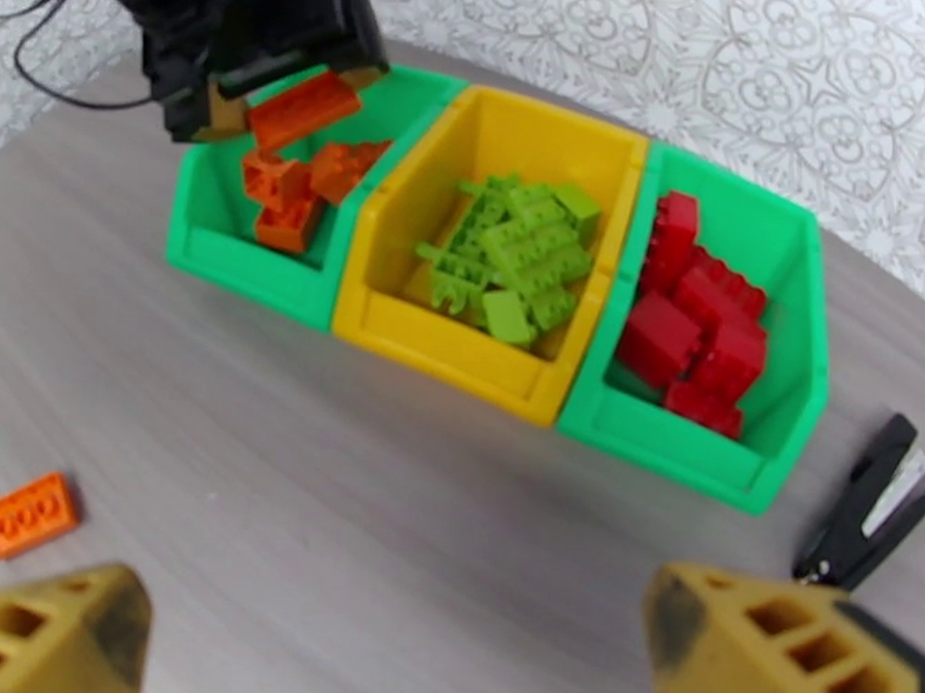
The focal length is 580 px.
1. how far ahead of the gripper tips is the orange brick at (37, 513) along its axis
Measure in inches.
I'd say 4.6 inches.
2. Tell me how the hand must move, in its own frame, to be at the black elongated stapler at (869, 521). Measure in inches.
You'd move 10.1 inches to the right, 4.5 inches down and 3.3 inches forward.
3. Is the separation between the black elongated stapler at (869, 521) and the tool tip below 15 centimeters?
nope
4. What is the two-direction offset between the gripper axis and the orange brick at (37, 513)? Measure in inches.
The alignment correction needed for the orange brick at (37, 513) in gripper coordinates is 7.9 inches to the left and 4.8 inches down.
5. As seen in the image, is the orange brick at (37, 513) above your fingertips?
Yep.
